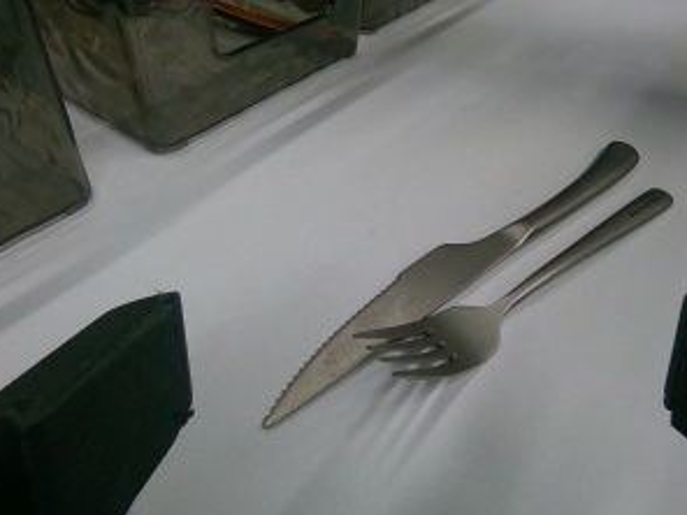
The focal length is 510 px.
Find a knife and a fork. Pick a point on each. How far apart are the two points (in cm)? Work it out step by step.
Knife: pixel (439, 274), depth ≈ 19.1 cm
Fork: pixel (446, 342), depth ≈ 17.0 cm
Difference across the image ≈ 2.3 cm
Depth difference = 19.1 − 17.0 = 2.1 cm
Distance = √(difference across the image² + depth difference²) = √(2.3² + 2.1²) = 3.1 cm
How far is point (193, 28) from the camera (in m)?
0.195
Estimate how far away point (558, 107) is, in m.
0.297
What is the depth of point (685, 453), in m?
0.157
